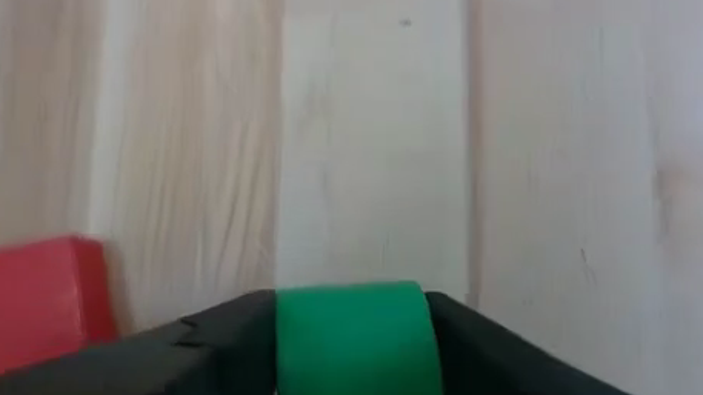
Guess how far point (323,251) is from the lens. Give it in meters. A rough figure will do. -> Close to 0.10 m.
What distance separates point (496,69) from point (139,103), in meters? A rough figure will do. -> Around 0.08 m, point to point.
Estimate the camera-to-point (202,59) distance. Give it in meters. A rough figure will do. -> About 0.11 m from the camera.
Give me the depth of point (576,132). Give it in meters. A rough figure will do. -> Roughly 0.11 m.
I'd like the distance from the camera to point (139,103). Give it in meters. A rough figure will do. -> Looks like 0.11 m.
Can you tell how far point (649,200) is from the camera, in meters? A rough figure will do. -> Somewhere near 0.11 m.
